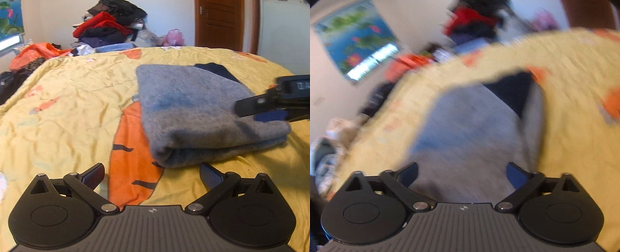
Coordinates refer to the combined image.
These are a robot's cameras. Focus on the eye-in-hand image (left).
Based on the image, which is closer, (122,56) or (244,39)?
(122,56)

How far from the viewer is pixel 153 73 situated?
0.768 ft

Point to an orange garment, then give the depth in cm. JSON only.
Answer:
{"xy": [36, 53], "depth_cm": 60.1}

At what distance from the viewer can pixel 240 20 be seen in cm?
165.8

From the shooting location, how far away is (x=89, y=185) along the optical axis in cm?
10.0

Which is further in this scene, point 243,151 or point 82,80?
point 82,80

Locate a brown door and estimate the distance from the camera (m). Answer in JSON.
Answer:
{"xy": [220, 23], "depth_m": 1.761}

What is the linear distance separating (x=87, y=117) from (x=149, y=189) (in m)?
0.159

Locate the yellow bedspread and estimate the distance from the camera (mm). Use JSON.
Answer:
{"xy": [66, 116], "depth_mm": 229}

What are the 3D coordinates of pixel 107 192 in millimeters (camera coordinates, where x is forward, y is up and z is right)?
(128, -65, -46)

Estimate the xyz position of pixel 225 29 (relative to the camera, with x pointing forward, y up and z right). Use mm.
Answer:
(1807, 1578, 1156)

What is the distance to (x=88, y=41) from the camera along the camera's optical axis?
129.3 centimetres

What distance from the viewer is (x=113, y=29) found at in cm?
132.5

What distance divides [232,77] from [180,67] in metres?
0.106

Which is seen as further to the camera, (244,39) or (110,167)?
(244,39)

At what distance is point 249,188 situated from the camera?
0.224 ft

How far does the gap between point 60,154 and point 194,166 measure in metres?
0.167

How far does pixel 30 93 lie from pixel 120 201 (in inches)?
19.36

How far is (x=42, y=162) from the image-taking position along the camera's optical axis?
0.152 meters

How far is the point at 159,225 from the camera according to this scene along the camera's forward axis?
0.049 metres

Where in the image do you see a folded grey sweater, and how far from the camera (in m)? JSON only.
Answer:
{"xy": [194, 112], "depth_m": 0.183}
